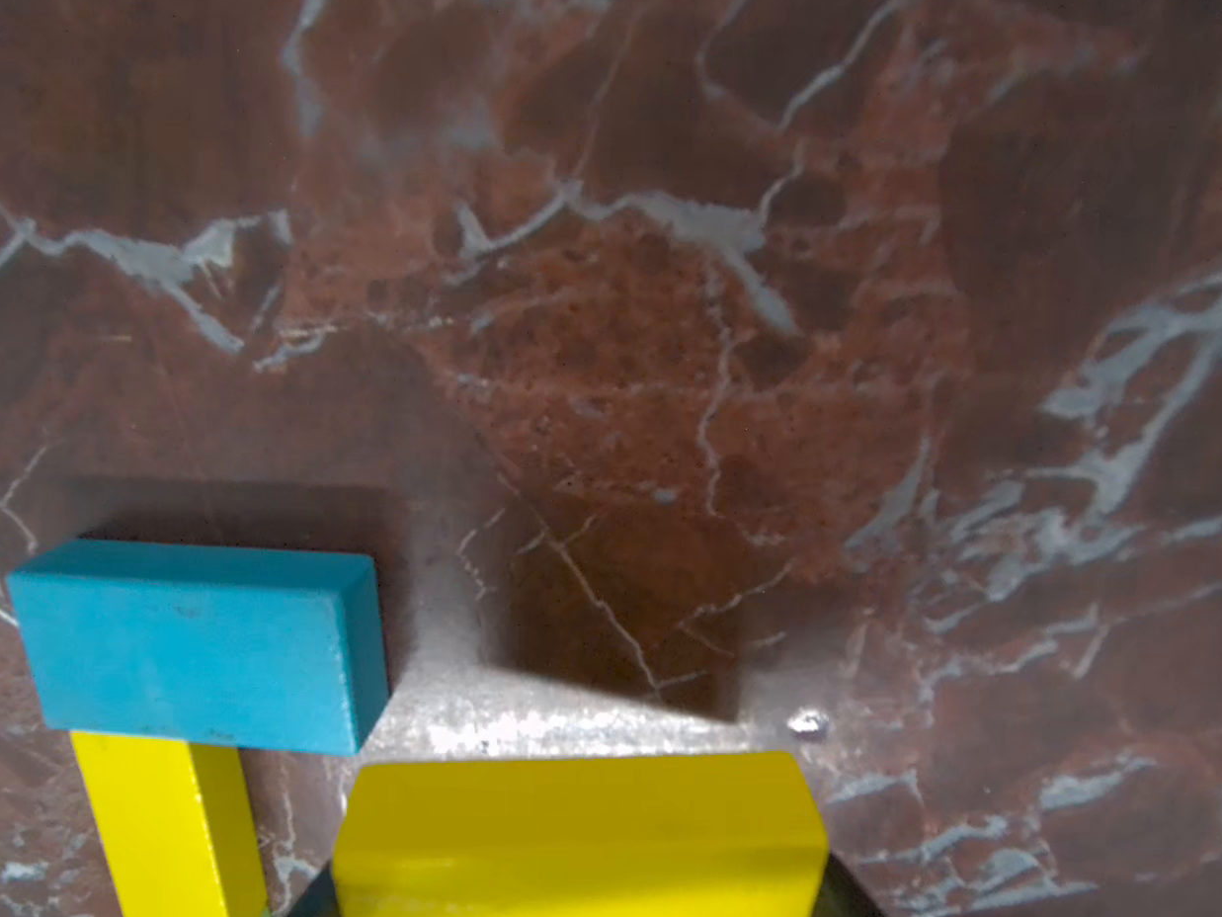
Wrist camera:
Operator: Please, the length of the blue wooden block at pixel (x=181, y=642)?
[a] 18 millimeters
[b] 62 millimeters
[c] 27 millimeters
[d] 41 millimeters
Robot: b
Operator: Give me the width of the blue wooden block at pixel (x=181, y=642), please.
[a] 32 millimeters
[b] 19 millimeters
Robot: a
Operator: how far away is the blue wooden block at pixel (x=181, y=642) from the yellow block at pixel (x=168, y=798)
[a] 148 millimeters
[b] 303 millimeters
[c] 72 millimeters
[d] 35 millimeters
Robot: d
